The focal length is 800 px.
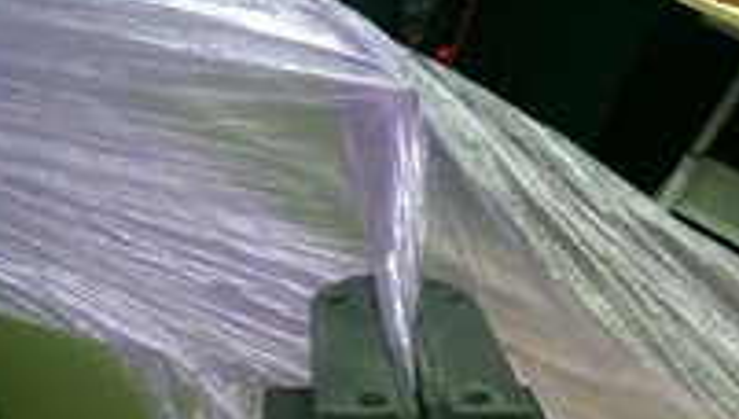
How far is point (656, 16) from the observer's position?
5.167 ft

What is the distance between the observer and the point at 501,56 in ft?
6.539

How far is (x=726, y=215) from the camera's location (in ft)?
6.049

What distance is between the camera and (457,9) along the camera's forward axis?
2075 millimetres

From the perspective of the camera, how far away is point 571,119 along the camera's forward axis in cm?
177.1

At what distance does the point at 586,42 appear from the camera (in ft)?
5.627

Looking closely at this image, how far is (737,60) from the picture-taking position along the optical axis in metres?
1.735
